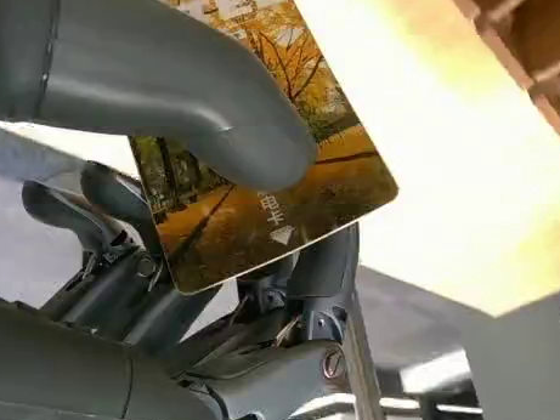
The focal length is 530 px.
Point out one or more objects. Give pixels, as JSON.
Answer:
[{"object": "card", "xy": [266, 196]}]

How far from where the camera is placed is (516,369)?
3.176ft

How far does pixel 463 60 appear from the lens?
0.25m

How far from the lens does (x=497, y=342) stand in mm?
1011

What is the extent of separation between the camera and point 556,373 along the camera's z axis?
3.058ft

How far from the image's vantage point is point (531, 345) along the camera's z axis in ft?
3.21

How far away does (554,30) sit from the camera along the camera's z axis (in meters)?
0.14

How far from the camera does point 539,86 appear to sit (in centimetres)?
14.4
